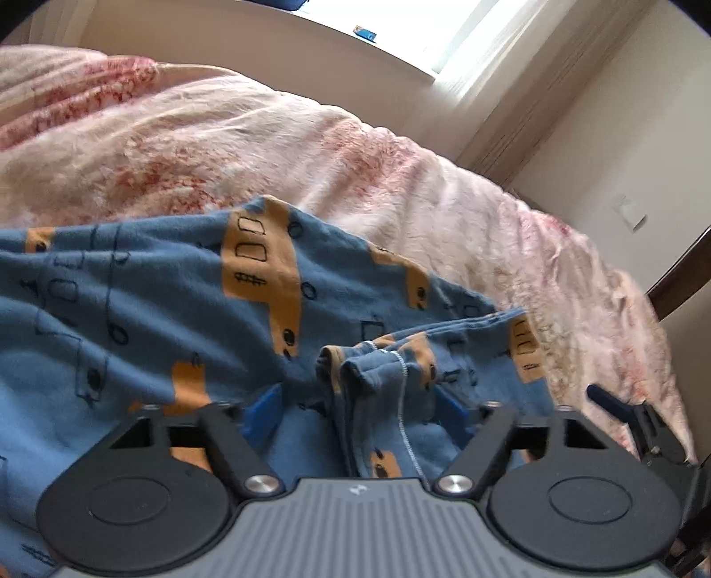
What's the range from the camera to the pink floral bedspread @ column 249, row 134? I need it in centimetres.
21.3 cm
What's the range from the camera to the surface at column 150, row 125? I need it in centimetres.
17.1 cm
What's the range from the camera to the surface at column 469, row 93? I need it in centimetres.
122.1 cm
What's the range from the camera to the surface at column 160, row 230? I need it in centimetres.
13.7 cm
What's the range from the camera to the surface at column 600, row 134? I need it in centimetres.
107.5 cm
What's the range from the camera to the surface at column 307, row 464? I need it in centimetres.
12.4 cm
